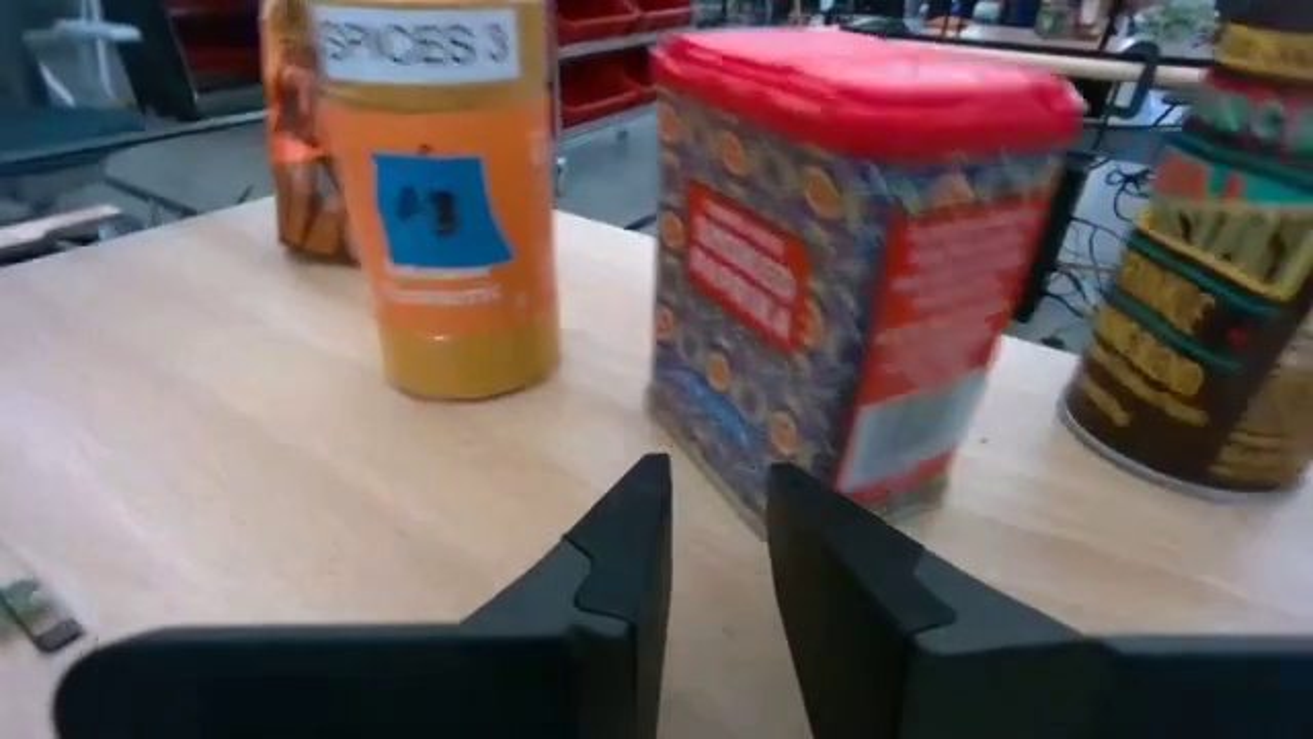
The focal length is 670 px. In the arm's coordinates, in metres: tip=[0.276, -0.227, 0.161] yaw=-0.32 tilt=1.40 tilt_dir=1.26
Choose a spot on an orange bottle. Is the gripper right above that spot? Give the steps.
Orange bottle: at (435, 101)
Spot straight below the gripper: (720, 576)
Gap right in the picture ≈ -0.052 m
Gap up in the picture ≈ 0.048 m
Picture right, in the arm's axes = (cos(yaw), sin(yaw)) = (cos(-0.32), sin(-0.32)) = (0.949, -0.315)
Picture up, in the arm's axes = (-sin(yaw), cos(yaw)) = (0.315, 0.949)
Move = gap right × picture right + gap up × picture up = -0.052 × (0.949, -0.315) + 0.048 × (0.315, 0.949) = (-0.034, 0.062) m
New position = tip + move = (0.276, -0.227) + (-0.034, 0.062) = (0.242, -0.165) m
Distance to move = √((-0.034)² + 0.062²) = 0.071 m
Lined up (within 0.02 m)? 0.071 ≥ 0.02, so no
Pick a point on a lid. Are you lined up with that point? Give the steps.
Lid: at (877, 99)
Spot straight below the gripper: (720, 576)
Gap right in the picture ≈ 0.017 m
Gap up in the picture ≈ 0.005 m
Picture right, in the arm's axes = (cos(yaw), sin(yaw)) = (cos(-0.32), sin(-0.32)) = (0.949, -0.315)
Picture up, in the arm's axes = (-sin(yaw), cos(yaw)) = (0.315, 0.949)
Move = gap right × picture right + gap up × picture up = 0.017 × (0.949, -0.315) + 0.005 × (0.315, 0.949) = (0.018, -0.001) m
New position = tip + move = (0.276, -0.227) + (0.018, -0.001) = (0.294, -0.228) m
Distance to move = √(0.018² + (-0.001)²) = 0.018 m
Lined up (within 0.02 m)? 0.018 < 0.02, so yes
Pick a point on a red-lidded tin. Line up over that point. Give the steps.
Red-lidded tin: at (864, 150)
Spot straight below the gripper: (720, 576)
Gap right in the picture ≈ 0.017 m
Gap up in the picture ≈ 0.003 m
Picture right, in the arm's axes = (cos(yaw), sin(yaw)) = (cos(-0.32), sin(-0.32)) = (0.949, -0.315)
Picture up, in the arm's axes = (-sin(yaw), cos(yaw)) = (0.315, 0.949)
Move = gap right × picture right + gap up × picture up = 0.017 × (0.949, -0.315) + 0.003 × (0.315, 0.949) = (0.017, -0.003) m
New position = tip + move = (0.276, -0.227) + (0.017, -0.003) = (0.293, -0.230) m
Distance to move = √(0.017² + (-0.003)²) = 0.017 m
Lined up before the move (within 0.02 m)? 0.017 < 0.02, so yes
